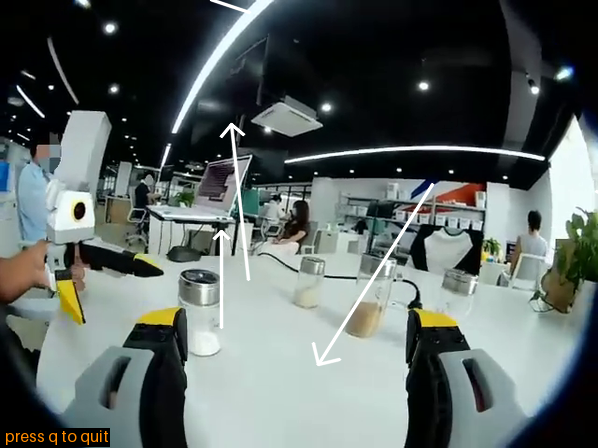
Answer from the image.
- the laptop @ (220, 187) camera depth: 0.73 meters
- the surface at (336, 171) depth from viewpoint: 5.78 meters
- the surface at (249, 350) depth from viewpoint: 0.19 meters
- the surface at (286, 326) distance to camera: 0.26 meters
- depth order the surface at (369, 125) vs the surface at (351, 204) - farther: The surface at (351, 204)
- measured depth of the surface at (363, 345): 0.22 meters
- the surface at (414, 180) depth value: 4.61 meters
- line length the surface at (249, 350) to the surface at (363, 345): 0.15 meters
